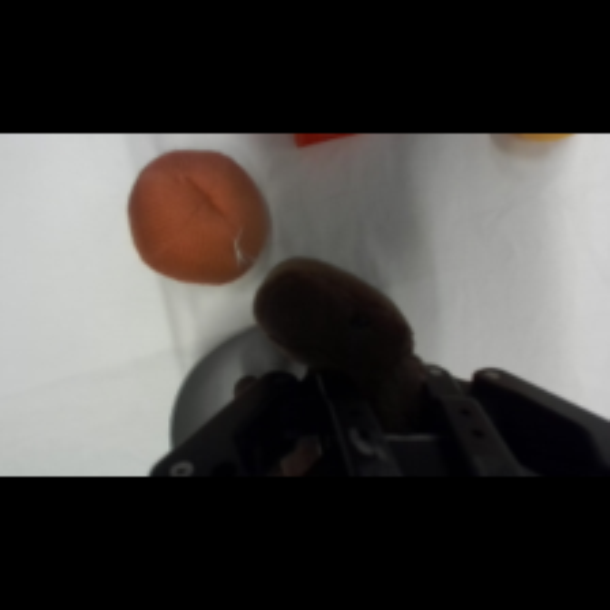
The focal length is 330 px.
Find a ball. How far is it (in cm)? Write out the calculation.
Pixel: (197, 216)
Endpoints: (129, 217), (268, 217)
Size in the image = 268 - 129 = 139 px
Physical size ≈ 8.6 cm
Distance from the camera = focal length * physical size / size in the image = 330 * 8.6 / 139 = 20.4 cm
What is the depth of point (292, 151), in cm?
25.1
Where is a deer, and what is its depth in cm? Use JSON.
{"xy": [333, 319], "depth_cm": 12.5}
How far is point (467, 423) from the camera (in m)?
0.09
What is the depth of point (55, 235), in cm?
27.0
